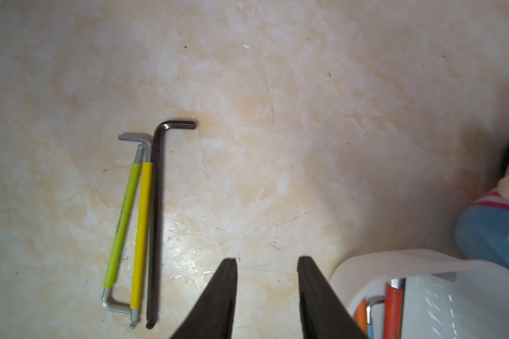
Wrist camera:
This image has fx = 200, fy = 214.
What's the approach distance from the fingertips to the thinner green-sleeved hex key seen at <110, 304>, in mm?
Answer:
57 millimeters
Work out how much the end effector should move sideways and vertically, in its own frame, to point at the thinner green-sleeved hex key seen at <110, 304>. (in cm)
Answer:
16.4 centimeters left and 12.5 centimeters down
